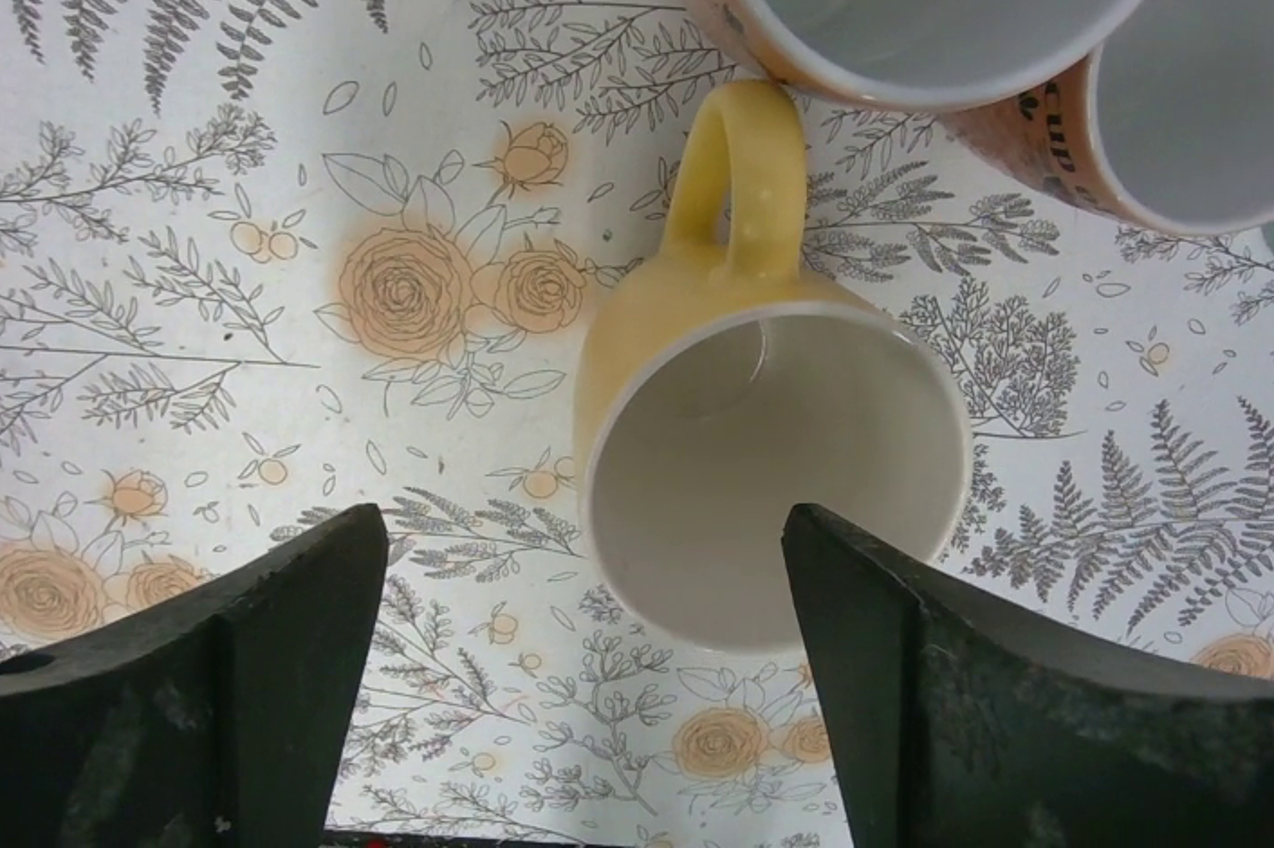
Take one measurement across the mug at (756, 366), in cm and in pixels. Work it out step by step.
Real size ≈ 6.0 cm
Edge pixels: (580, 470), (865, 303)
Size in the image = √((865 − 580)² + (470 − 303)²) = 330 px
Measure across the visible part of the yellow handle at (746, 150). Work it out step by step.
Real size ≈ 3.4 cm
Edge pixels: (729, 268), (757, 81)
Size in the image = √((757 − 729)² + (268 − 81)²) = 189 px
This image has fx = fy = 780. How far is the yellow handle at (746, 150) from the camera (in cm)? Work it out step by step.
Depth = focal length × real size ÷ size in the image = 780 × 3.4 ÷ 189 = 14.0 cm
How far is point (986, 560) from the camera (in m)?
0.29
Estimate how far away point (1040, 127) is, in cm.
15.8
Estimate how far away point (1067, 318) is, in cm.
25.5
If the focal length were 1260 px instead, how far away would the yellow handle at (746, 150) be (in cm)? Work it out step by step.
Depth = focal length × real size ÷ size in the image = 1260 × 3.4 ÷ 189 = 22.7 cm
